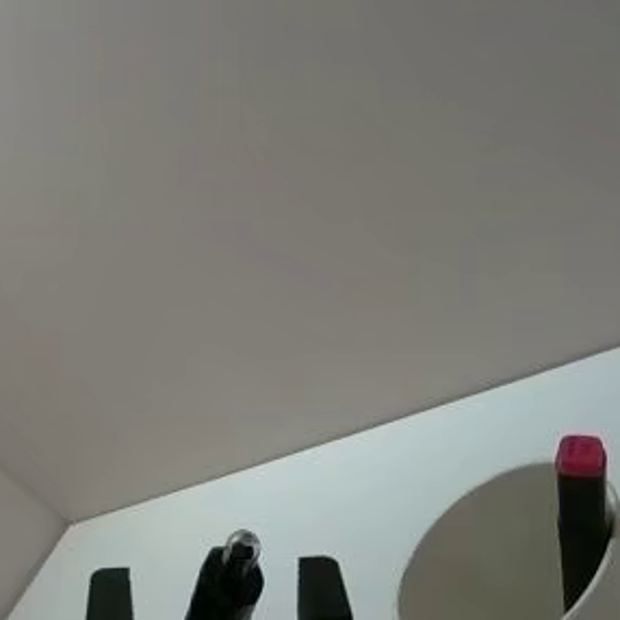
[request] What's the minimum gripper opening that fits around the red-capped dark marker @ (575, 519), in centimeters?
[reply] 1.5
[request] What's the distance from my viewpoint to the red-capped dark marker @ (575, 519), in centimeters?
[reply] 25.2
